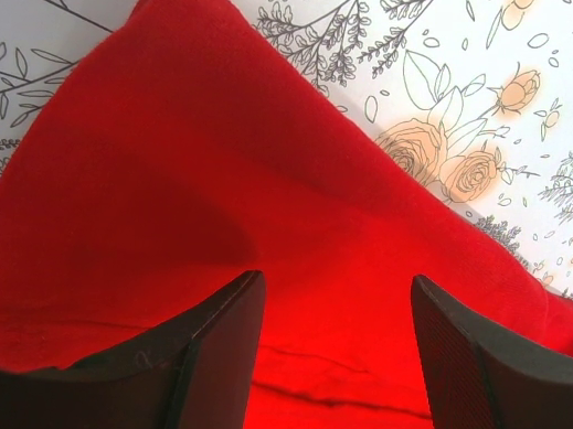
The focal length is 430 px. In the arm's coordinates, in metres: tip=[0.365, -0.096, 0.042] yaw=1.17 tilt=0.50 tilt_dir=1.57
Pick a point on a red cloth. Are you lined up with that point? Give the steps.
Red cloth: pixel (183, 164)
Where the gripper would land: (311, 247)
Gap right in the image ≈ -0.038 m
Gap up in the image ≈ 0.045 m
Image right, in the arm's axes = (cos(yaw), sin(yaw)) = (cos(1.17), sin(1.17)) = (0.390, 0.921)
Image up, in the arm's axes = (-sin(yaw), cos(yaw)) = (-0.921, 0.390)
Move = gap right · image right + gap up · image up = -0.038 · (0.390, 0.921) + 0.045 · (-0.921, 0.390) = (-0.056, -0.017) m
New position = tip + move = (0.365, -0.096) + (-0.056, -0.017) = (0.309, -0.113) m
Length of the move = √((-0.056)² + (-0.017)²) = 0.059 m
Lined up (within 0.02 m)? 0.059 ≥ 0.02, so no
